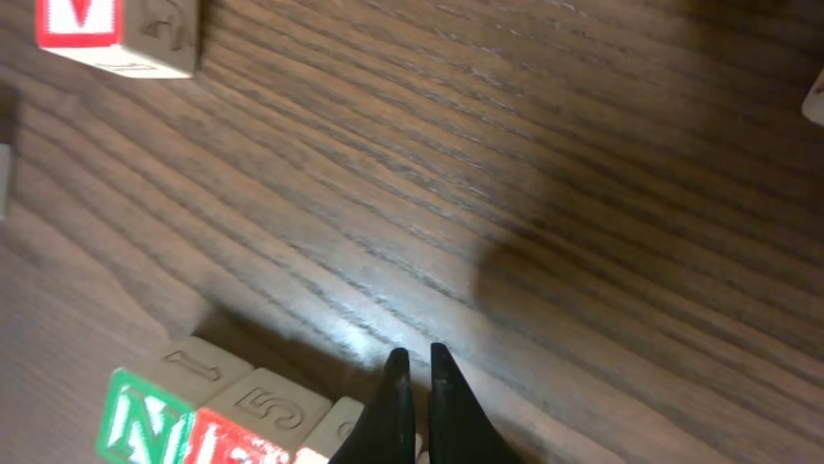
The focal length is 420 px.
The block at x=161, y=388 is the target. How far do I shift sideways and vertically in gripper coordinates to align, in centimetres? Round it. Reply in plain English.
It's 7cm left and 2cm down in the gripper's frame.
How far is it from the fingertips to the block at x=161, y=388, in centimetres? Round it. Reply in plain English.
Approximately 8cm.
